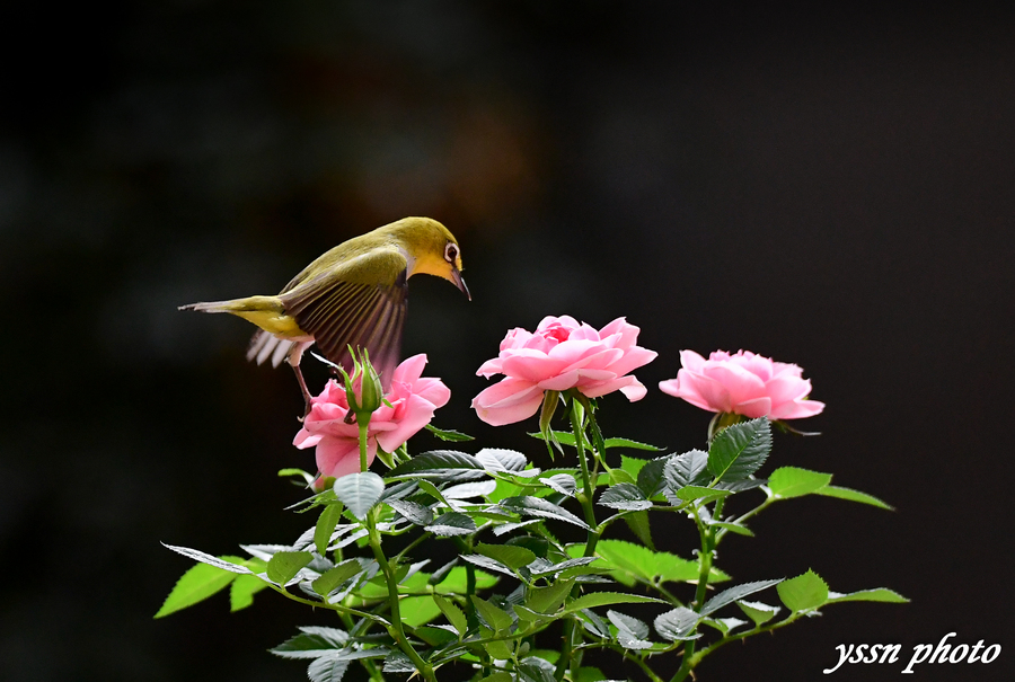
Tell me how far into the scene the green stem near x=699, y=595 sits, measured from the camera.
Approximately 18.4 in.

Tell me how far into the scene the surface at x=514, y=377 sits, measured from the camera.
Approximately 17.1 in.

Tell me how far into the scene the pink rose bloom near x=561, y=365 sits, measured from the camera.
Approximately 16.8 in.

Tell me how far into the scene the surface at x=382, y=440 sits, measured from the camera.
Approximately 16.6 in.

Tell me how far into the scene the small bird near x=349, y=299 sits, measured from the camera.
Approximately 20.0 in.

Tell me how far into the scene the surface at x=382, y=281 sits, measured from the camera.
Approximately 20.8 in.

